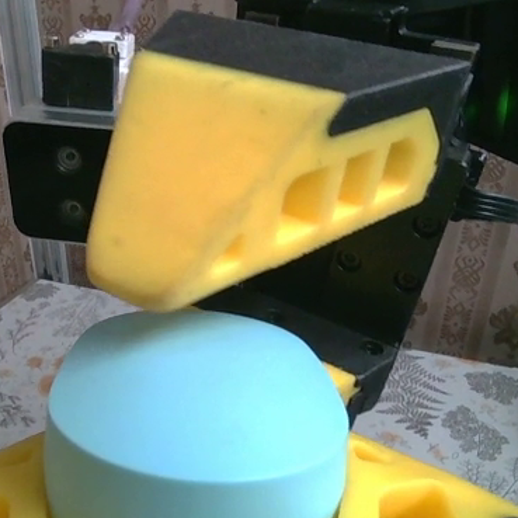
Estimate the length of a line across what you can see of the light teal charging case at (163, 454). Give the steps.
Physical size ≈ 3.5 cm
Opposite edges: (45, 454), (346, 454)
Size in pixels = 346 − 45 = 301 px
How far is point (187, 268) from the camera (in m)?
0.071
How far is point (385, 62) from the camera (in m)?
0.084
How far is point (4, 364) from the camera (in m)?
0.654
